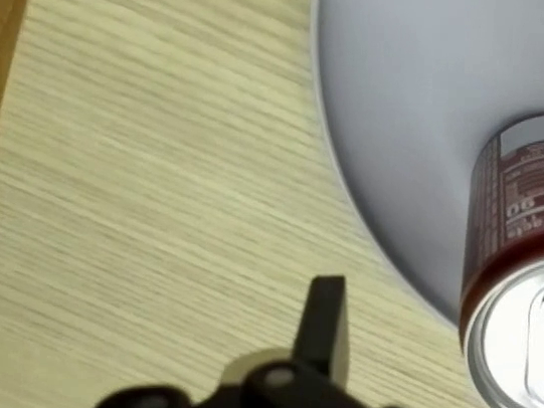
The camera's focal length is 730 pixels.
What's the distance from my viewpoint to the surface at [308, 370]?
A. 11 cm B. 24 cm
A
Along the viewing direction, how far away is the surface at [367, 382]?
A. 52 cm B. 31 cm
B
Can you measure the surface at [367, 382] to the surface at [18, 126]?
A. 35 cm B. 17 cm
B
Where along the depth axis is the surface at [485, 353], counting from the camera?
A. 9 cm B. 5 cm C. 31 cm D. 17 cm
D
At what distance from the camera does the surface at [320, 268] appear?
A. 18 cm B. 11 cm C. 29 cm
C
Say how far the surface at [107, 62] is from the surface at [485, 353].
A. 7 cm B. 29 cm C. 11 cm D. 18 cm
D
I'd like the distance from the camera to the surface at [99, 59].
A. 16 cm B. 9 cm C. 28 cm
C
